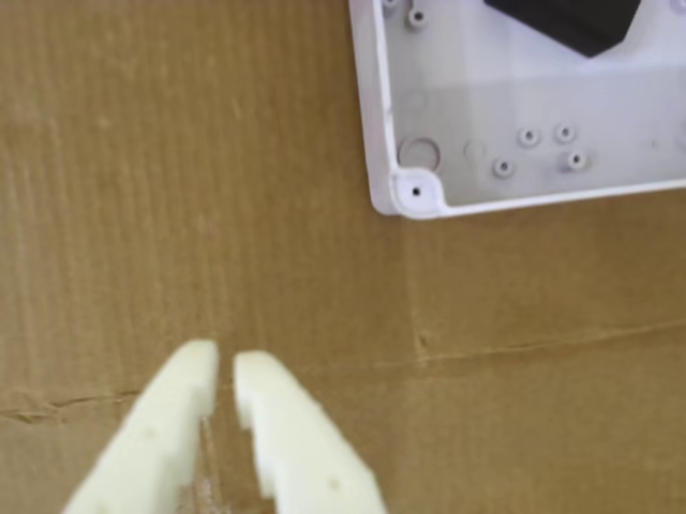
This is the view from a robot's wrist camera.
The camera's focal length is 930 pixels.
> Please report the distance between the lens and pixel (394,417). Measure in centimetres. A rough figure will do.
24 centimetres
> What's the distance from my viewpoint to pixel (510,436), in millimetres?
242 millimetres
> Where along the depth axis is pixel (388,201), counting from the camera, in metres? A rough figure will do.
0.21 metres
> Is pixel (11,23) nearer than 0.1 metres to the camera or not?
no
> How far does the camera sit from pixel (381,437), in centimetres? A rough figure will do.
24 centimetres
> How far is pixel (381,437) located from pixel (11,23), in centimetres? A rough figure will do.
14 centimetres
